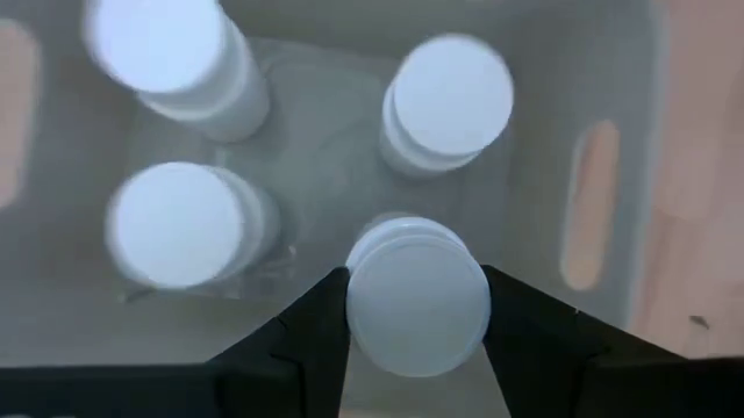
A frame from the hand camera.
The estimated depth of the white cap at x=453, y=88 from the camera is 11.2 centimeters.
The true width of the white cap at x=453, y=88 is 3.6 centimeters.
